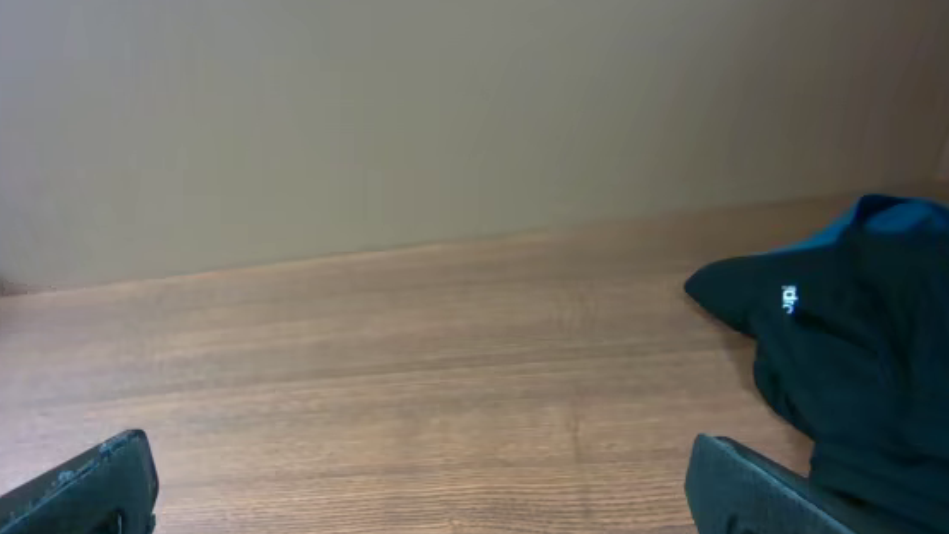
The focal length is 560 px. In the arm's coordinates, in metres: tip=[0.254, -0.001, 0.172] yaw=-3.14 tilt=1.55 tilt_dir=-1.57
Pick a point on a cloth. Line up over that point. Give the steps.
Cloth: at (859, 303)
Where the gripper would land: below the picture
Error right in the picture ≈ 0.268 m
Error up in the picture ≈ 0.254 m
Picture right, in the arm's axes = (cos(yaw), sin(yaw)) = (cos(-3.14), sin(-3.14)) = (-1.000, -0.002)
Picture up, in the arm's axes = (-sin(yaw), cos(yaw)) = (0.002, -1.000)
Move = error right × picture right + error up × picture up = 0.268 × (-1.000, -0.002) + 0.254 × (0.002, -1.000) = (-0.267, -0.255) m
New position = tip + move = (0.254, -0.001) + (-0.267, -0.255) = (-0.013, -0.256) m
Length of the move = √((-0.267)² + (-0.255)²) = 0.369 m
Lined up to begin with (within 0.02 m)? 0.369 ≥ 0.02, so no
